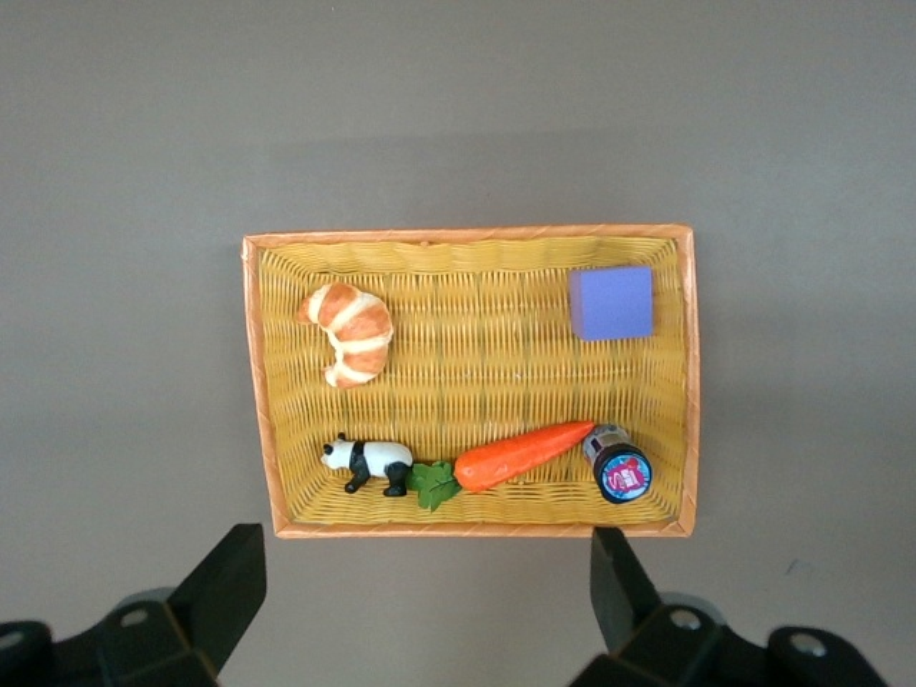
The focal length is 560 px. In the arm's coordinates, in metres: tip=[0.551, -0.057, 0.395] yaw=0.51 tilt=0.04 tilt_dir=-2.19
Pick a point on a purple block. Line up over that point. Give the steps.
Purple block: pixel (608, 299)
Spot straight below the gripper: (466, 370)
Error right in the picture ~ 0.127 m
Error up in the picture ~ 0.069 m
Picture right, in the arm's axes = (cos(yaw), sin(yaw)) = (cos(0.51), sin(0.51)) = (0.873, 0.488)
Picture up, in the arm's axes = (-sin(yaw), cos(yaw)) = (-0.488, 0.873)
Move = error right * picture right + error up * picture up = 0.127 * (0.873, 0.488) + 0.069 * (-0.488, 0.873) = (0.077, 0.122) m
New position = tip + move = (0.551, -0.057) + (0.077, 0.122) = (0.628, 0.065) m
Length of the move = sqrt(0.077**2 + 0.122**2) = 0.144 m
Lined up already (within 0.02 m)? 0.144 >= 0.02, so no
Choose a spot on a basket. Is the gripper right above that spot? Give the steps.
Basket: pixel (488, 361)
Spot straight below the gripper: (466, 370)
Error right in the picture ~ 0.022 m
Error up in the picture ~ 0.009 m
Picture right, in the arm's axes = (cos(yaw), sin(yaw)) = (cos(0.51), sin(0.51)) = (0.873, 0.488)
Picture up, in the arm's axes = (-sin(yaw), cos(yaw)) = (-0.488, 0.873)
Move = error right * picture right + error up * picture up = 0.022 * (0.873, 0.488) + 0.009 * (-0.488, 0.873) = (0.015, 0.019) m
New position = tip + move = (0.551, -0.057) + (0.015, 0.019) = (0.566, -0.038) m
Length of the move = sqrt(0.015**2 + 0.019**2) = 0.024 m
Lined up (within 0.02 m)? 0.024 >= 0.02, so no
